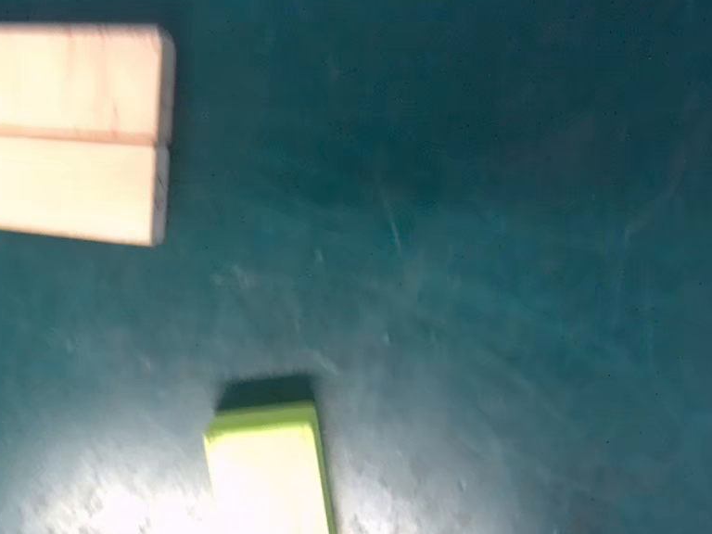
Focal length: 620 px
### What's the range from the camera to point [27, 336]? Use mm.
175

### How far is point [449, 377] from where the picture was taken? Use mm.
181

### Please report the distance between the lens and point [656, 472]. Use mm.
185

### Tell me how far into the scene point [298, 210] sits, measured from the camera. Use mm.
173

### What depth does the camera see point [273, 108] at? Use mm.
169

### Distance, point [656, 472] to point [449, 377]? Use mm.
52

